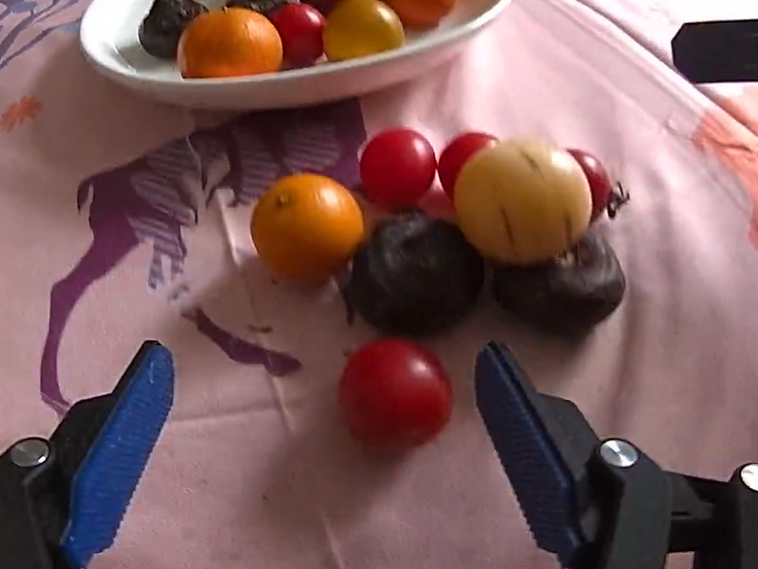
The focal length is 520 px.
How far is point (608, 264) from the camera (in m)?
0.14
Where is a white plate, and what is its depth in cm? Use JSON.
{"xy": [111, 22], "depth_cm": 28.4}
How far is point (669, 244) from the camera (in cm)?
16.5
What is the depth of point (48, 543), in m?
0.06
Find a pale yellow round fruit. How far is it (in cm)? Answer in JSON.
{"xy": [520, 198], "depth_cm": 13.3}
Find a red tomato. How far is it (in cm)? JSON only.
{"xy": [394, 385], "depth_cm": 12.5}
